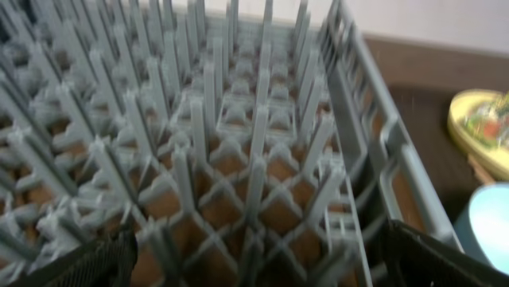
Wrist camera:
* **the yellow plate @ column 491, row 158 side-to-side offset from the fingertips:** right by 29 centimetres
* **approach-axis distance from the jaw tips to the yellow plate:** 20 centimetres
